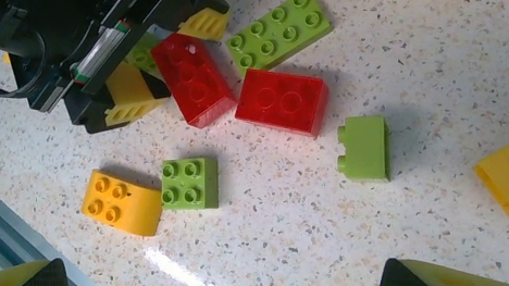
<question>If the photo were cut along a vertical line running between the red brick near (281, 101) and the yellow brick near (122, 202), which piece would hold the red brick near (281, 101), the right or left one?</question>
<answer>right</answer>
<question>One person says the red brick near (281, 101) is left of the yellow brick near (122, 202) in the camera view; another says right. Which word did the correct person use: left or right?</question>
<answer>right</answer>
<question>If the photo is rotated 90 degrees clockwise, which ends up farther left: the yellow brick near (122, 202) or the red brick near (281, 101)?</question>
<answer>the yellow brick</answer>
